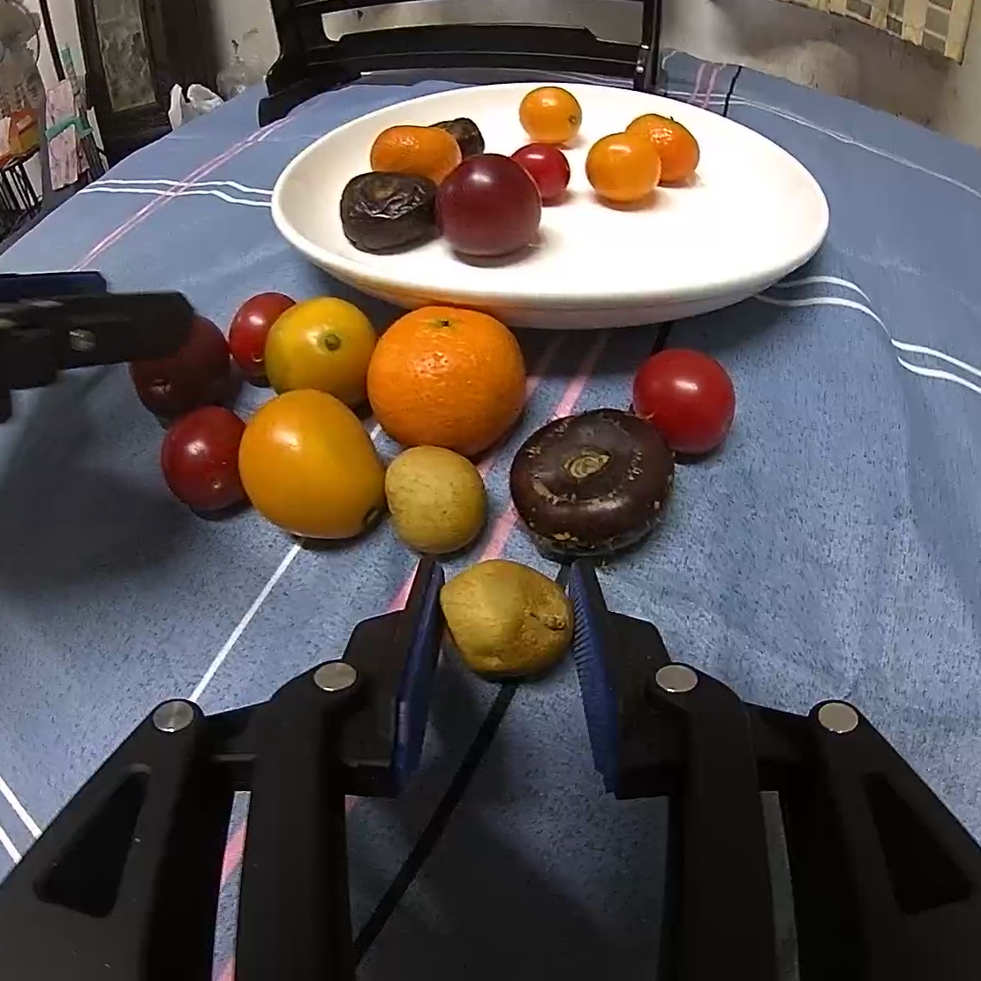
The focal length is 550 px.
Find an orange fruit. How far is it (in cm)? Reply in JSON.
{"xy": [448, 368], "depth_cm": 14.0}
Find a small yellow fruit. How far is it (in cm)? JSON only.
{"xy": [506, 615], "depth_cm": 10.4}
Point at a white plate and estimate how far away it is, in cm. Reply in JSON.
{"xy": [713, 241], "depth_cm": 22.0}
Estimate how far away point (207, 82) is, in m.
1.15
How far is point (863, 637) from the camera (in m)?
0.11
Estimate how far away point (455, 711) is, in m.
0.11
